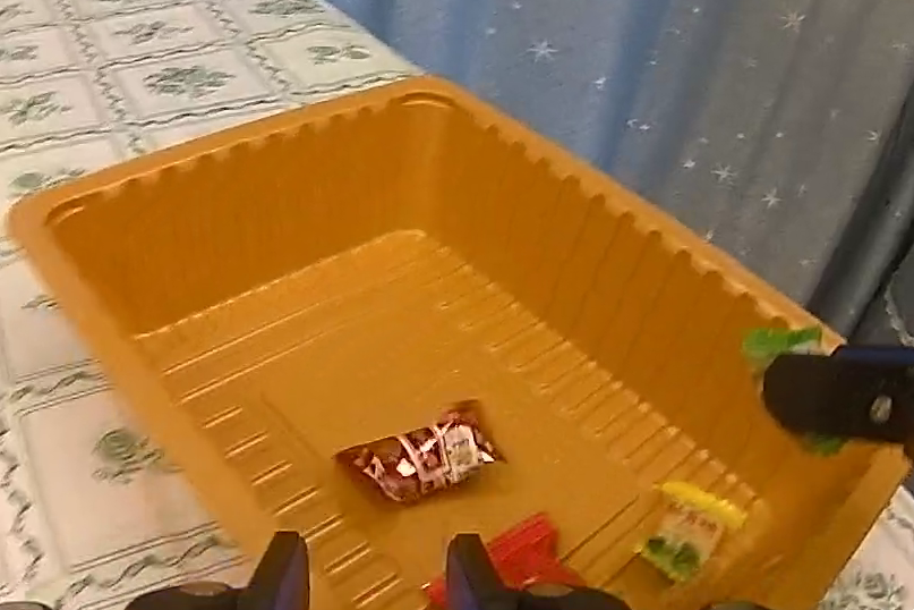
Locate an orange plastic tray with one point.

(135, 220)

How far into the scene is the yellow-green snack at pixel (690, 536), counting from the camera in centimeters? A rough figure will do. Say it as you would aloud.

twenty-seven centimetres

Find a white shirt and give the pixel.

not in the image

